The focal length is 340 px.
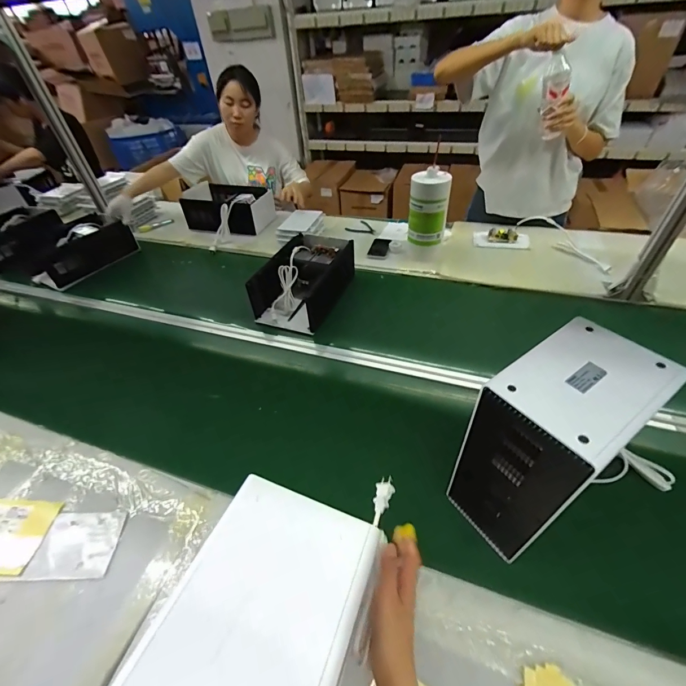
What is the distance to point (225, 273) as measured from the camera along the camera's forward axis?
138.5cm

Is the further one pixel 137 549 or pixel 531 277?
pixel 531 277

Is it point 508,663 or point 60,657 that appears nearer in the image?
point 508,663

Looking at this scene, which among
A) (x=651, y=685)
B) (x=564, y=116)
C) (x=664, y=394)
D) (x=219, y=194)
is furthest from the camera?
(x=219, y=194)

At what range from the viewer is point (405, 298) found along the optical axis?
1114 mm

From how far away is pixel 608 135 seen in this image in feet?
3.863

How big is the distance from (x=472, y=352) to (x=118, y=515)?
936mm

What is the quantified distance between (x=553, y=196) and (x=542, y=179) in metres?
0.088

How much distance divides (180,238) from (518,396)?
153.0 centimetres

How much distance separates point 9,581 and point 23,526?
0.098 metres

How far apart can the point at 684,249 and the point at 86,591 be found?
1824 mm

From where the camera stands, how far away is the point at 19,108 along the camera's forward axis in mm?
1919

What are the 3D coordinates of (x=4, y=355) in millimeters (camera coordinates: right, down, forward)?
(-1206, 43, 1212)

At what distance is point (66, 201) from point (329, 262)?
1.579 m

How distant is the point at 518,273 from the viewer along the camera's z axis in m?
1.301

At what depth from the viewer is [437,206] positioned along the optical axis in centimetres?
110.1

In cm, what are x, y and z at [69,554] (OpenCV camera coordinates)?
(-49.1, 37.9, 60.9)

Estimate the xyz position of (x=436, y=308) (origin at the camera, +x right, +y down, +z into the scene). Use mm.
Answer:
(291, -108, 1055)

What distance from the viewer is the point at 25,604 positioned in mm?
570

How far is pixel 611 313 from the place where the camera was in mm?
1011

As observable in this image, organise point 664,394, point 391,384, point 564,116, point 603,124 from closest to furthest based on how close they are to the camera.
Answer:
point 664,394 → point 391,384 → point 564,116 → point 603,124

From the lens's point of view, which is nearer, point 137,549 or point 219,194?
point 137,549

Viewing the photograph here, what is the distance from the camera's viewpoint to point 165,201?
1.834 m
